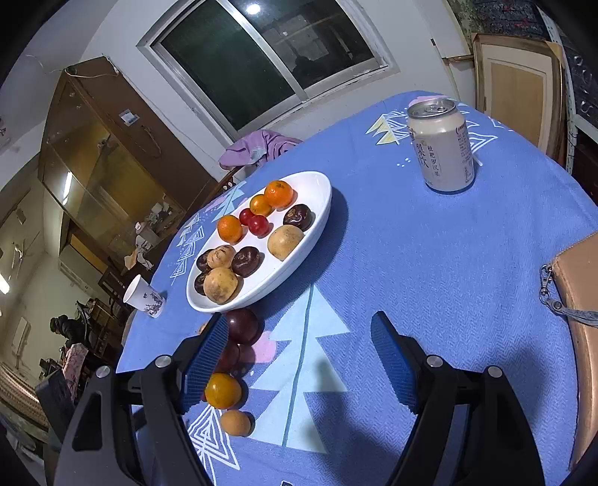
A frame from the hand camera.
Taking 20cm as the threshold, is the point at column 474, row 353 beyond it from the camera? Nope
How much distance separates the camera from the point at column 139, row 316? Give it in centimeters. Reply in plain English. Measured from the camera, the point at column 139, row 316 is 47.4cm away.
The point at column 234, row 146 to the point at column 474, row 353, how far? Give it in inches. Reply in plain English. The segment joining the point at column 234, row 146 and the point at column 474, row 353 has a length of 49.9in.
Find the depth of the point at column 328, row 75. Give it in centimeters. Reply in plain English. From the lens, the point at column 328, row 75 is about 105.3cm away.
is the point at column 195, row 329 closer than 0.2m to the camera Nope
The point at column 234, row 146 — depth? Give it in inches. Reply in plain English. The range from the camera to the point at column 234, row 146 is 43.2in.
